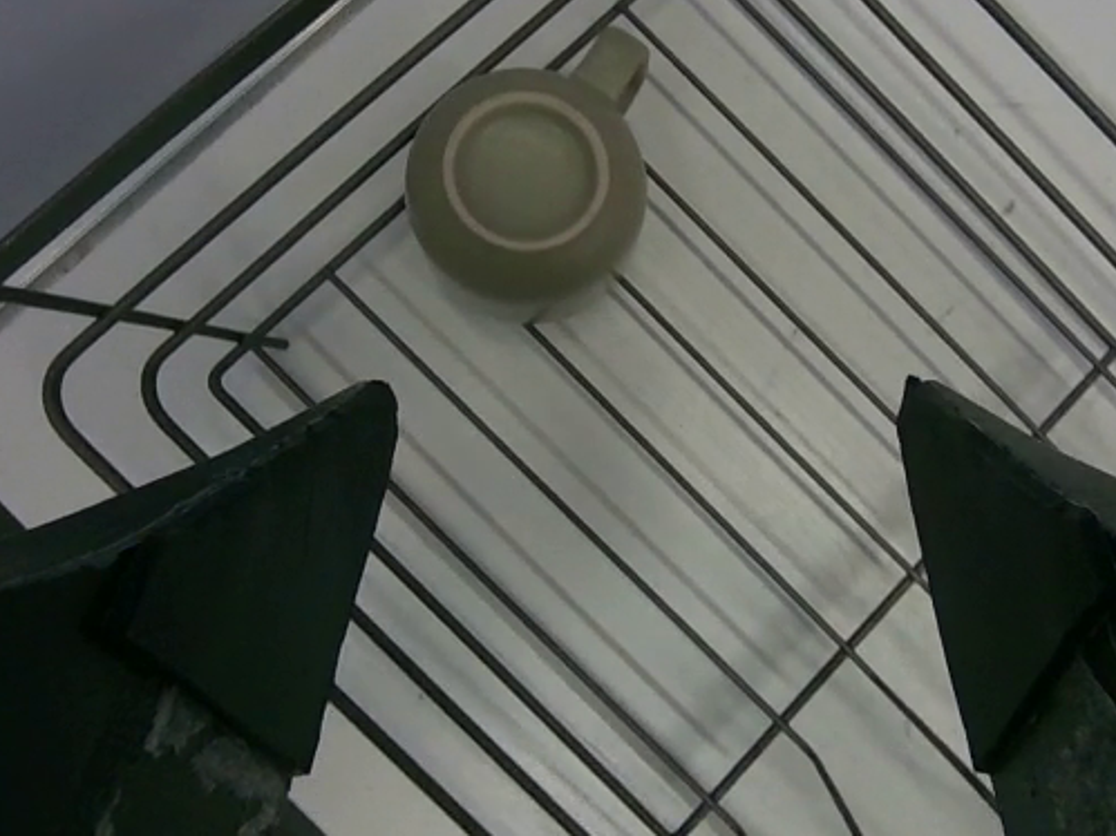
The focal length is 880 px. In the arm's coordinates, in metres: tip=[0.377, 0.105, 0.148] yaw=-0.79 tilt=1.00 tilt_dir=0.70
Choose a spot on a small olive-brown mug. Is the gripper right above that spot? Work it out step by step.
Small olive-brown mug: pixel (526, 188)
Going straight down, the gripper lands at: (603, 446)
Error right in the picture ≈ -0.024 m
Error up in the picture ≈ 0.063 m
Picture right, in the arm's axes = (cos(yaw), sin(yaw)) = (cos(-0.79), sin(-0.79)) = (0.704, -0.710)
Picture up, in the arm's axes = (-sin(yaw), cos(yaw)) = (0.710, 0.704)
Move = error right * picture right + error up * picture up = -0.024 * (0.704, -0.710) + 0.063 * (0.710, 0.704) = (0.028, 0.061) m
Target = tip + move = (0.377, 0.105) + (0.028, 0.061) = (0.405, 0.166) m
Distance to move = sqrt(0.028^2 + 0.061^2) = 0.067 m
Lined up (within 0.02 m)? 0.067 >= 0.02, so no
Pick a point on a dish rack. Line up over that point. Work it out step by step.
Dish rack: pixel (645, 611)
Going straight down, the gripper lands at: (603, 446)
Error right in the picture ≈ 0.014 m
Error up in the picture ≈ -0.052 m
Picture right, in the arm's axes = (cos(yaw), sin(yaw)) = (cos(-0.79), sin(-0.79)) = (0.704, -0.710)
Picture up, in the arm's axes = (-sin(yaw), cos(yaw)) = (0.710, 0.704)
Move = error right * picture right + error up * picture up = 0.014 * (0.704, -0.710) + (-0.052) * (0.710, 0.704) = (-0.027, -0.047) m
Target = tip + move = (0.377, 0.105) + (-0.027, -0.047) = (0.350, 0.058) m
Distance to move = sqrt((-0.027)^2 + (-0.047)^2) = 0.054 m
Lined up before moving (within 0.02 m)? 0.054 >= 0.02, so no
